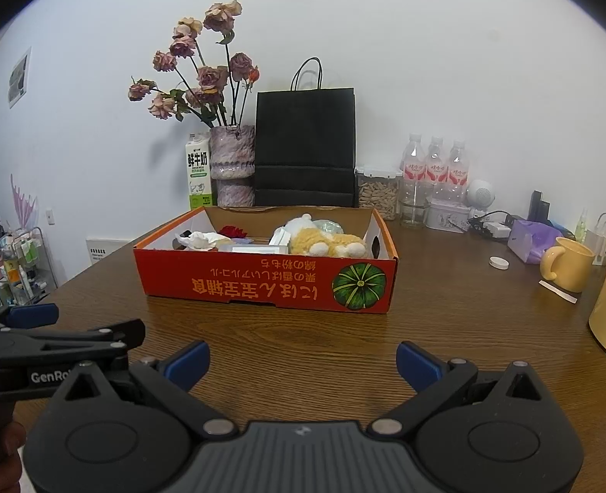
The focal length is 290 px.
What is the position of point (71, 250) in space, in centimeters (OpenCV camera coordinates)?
(-128.3, -1.8, 120.9)

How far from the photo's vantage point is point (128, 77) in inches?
32.21

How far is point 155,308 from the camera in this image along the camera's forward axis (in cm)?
33.3

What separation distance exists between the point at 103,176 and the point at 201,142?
1.990 ft

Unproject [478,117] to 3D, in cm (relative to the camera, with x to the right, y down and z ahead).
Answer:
(48.9, -37.7, 64.1)

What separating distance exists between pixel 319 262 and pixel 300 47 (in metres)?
0.711

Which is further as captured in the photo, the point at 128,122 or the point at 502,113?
the point at 128,122

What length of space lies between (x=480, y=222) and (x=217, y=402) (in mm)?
750

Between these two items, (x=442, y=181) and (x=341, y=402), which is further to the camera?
(x=442, y=181)

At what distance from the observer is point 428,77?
64.0cm

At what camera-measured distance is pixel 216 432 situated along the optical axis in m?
0.050

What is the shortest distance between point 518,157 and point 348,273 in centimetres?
74.2

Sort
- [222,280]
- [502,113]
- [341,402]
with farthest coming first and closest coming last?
[502,113] > [222,280] > [341,402]

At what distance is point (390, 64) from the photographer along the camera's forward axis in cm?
65.3

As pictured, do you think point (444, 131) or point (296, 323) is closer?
point (296, 323)

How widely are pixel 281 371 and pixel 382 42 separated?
82.8 cm

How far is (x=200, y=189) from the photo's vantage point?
0.804 meters

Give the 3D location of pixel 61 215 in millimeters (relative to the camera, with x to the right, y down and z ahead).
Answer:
(-1310, -213, 1143)

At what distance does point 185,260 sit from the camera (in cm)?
32.5

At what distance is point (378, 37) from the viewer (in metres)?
0.628

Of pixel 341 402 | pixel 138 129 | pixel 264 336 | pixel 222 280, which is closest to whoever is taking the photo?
pixel 341 402

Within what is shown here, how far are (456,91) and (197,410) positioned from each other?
0.875 metres

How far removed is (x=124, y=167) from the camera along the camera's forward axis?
955mm
